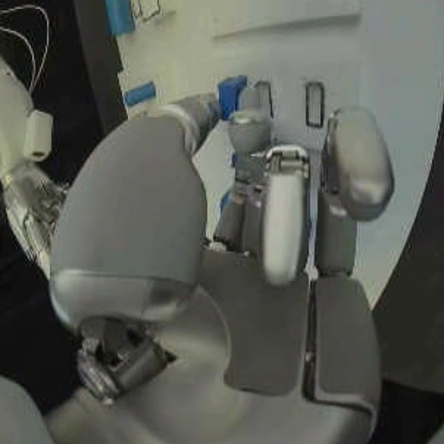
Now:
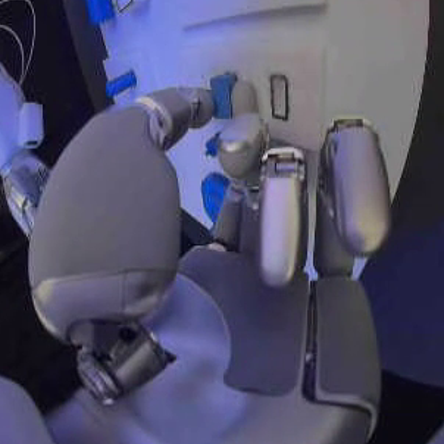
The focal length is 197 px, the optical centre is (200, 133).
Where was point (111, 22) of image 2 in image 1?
[128, 35]
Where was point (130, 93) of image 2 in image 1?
[146, 105]
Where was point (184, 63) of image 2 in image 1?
[211, 75]
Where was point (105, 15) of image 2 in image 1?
[125, 26]
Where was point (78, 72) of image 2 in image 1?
[88, 87]
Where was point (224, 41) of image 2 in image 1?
[256, 52]
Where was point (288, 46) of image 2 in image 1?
[324, 55]
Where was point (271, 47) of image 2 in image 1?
[306, 57]
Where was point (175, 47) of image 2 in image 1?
[202, 59]
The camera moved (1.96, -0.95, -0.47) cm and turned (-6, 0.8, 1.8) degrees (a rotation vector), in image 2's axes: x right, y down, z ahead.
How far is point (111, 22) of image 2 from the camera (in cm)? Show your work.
In image 1: (128, 35)
Lens distortion: too large to triangulate
Depth ≈ 25.7 cm
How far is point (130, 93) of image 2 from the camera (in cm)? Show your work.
In image 1: (146, 105)
Lens distortion: too large to triangulate
Depth ≈ 26.4 cm
